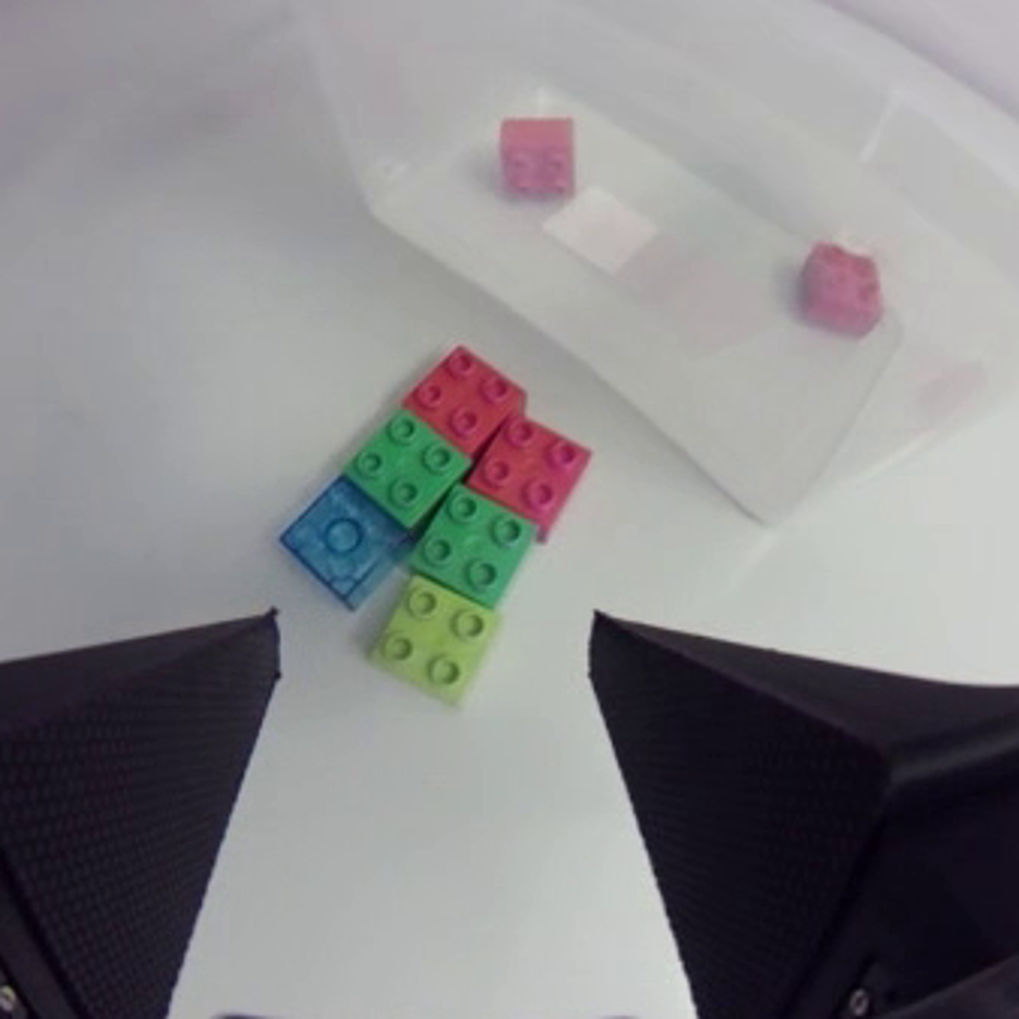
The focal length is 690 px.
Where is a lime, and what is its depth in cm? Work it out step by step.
Pixel: (438, 637)
Endpoints: (391, 618), (480, 662)
Apparent span = √((480 − 391)² + (662 − 618)²) = 99 px
Physical span ≈ 3.1 cm
Distance from the camera = focal length × physical span ÷ apparent span = 690 × 3.1 ÷ 99 = 21.6 cm
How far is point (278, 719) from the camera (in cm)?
21.6
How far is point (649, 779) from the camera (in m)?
0.088
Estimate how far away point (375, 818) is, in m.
0.200
